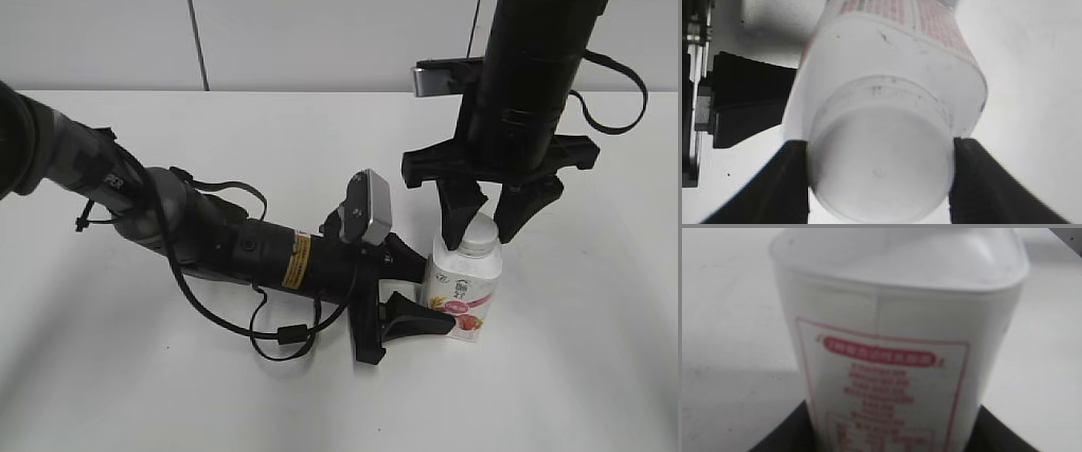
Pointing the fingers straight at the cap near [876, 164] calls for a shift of 1 mm left and 9 mm up.
